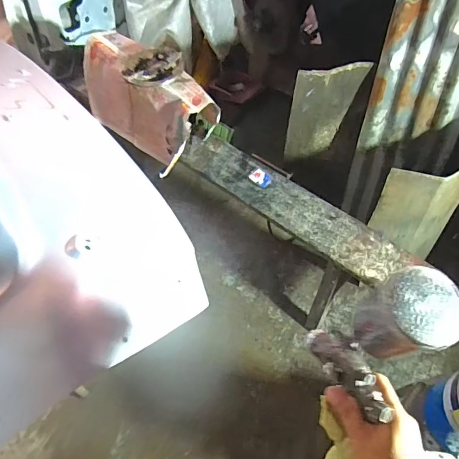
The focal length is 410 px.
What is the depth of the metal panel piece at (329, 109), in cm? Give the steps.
Edge pixels: (373, 63), (285, 158)
Actual size: about 50.1 cm
Size in pixels = sqrt((373 - 285)^2 + (158 - 63)^2) = 129 px
Distance = focal length * actual size / size in pixels = 410 * 50.1 / 129 = 159.2 cm
